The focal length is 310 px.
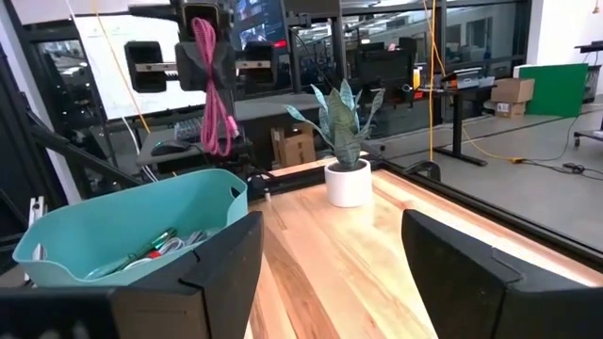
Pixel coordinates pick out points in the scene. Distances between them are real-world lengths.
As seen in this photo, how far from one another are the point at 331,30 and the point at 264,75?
134.35 inches

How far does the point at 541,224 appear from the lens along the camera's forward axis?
1.462 ft

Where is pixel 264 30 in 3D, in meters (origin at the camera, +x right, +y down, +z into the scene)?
(-0.160, -0.514, 1.131)

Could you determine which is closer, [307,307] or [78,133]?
[307,307]

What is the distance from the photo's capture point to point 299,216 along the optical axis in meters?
0.600

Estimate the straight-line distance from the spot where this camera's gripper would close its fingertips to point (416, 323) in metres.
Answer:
0.287

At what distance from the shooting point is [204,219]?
55.6cm

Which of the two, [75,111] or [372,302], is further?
[75,111]

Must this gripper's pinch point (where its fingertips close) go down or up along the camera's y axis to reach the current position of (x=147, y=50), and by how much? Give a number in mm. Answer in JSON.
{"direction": "up", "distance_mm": 160}

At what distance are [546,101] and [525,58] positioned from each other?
784 millimetres

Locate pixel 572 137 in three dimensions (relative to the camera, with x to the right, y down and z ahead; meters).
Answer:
(2.932, -0.336, 3.333)

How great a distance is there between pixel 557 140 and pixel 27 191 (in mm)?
4268

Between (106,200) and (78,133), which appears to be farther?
(78,133)

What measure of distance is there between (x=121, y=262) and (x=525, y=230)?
24.87 inches

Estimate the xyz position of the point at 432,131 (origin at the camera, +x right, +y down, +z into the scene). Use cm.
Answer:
(167.9, -49.5, 406.3)

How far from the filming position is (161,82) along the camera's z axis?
376mm

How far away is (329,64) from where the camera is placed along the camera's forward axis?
11.808ft

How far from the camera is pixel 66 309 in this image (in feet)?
0.113

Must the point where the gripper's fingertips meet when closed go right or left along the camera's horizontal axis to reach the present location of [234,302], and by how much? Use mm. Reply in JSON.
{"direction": "left", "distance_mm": 28}

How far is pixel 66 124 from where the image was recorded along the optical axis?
294.3 centimetres

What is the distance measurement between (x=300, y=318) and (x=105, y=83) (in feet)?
9.790

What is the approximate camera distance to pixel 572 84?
12.944 ft

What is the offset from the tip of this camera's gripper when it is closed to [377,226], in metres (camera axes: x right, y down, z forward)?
(0.111, 0.082, 0.418)

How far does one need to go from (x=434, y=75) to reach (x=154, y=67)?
274.5 centimetres

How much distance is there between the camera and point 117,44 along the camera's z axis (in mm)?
2551

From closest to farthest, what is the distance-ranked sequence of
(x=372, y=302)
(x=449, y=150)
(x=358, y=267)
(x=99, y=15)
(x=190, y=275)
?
1. (x=190, y=275)
2. (x=372, y=302)
3. (x=358, y=267)
4. (x=99, y=15)
5. (x=449, y=150)

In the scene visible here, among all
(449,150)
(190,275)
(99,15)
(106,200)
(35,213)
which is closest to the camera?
(190,275)
